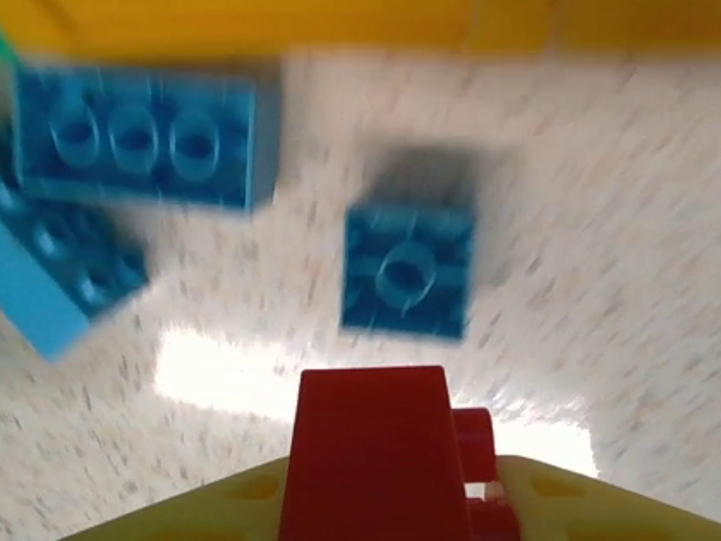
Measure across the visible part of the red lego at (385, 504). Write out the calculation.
Real size ≈ 2.5 cm
Opposite edges: (282, 504), (507, 504)
Apparent size = 507 − 282 = 225 px
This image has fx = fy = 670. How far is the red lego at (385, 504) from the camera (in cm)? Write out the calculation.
Depth = focal length × real size ÷ apparent size = 670 × 2.5 ÷ 225 = 7.4 cm
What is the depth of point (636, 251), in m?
0.18
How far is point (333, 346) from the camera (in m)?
0.20
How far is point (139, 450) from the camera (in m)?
0.22
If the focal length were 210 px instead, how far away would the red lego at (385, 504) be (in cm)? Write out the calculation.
Depth = focal length × real size ÷ apparent size = 210 × 2.5 ÷ 225 = 2.3 cm
